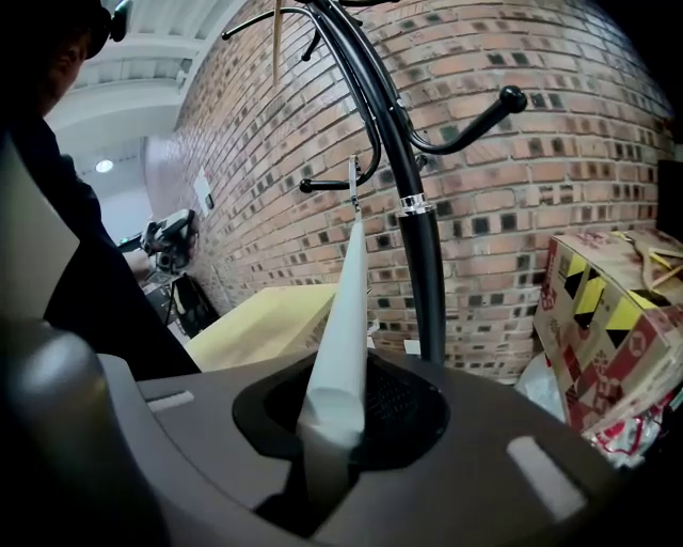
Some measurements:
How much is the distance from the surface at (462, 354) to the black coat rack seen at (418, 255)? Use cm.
62.3 cm
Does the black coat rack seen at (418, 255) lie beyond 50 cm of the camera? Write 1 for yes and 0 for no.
0
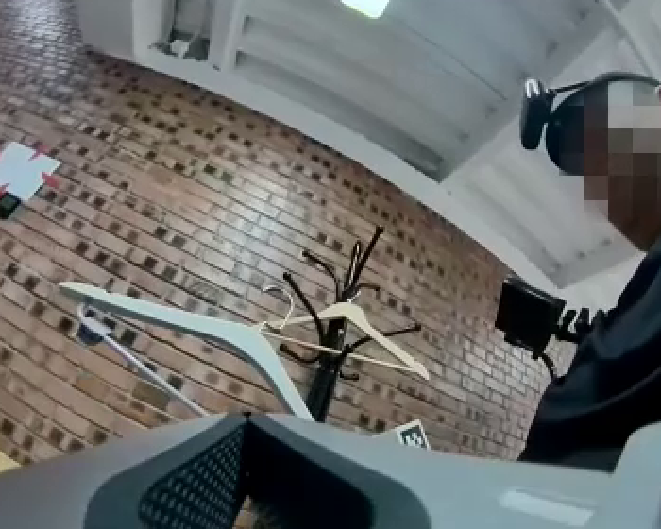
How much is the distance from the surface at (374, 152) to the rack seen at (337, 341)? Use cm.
122.8 cm
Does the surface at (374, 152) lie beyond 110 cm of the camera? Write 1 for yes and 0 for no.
1
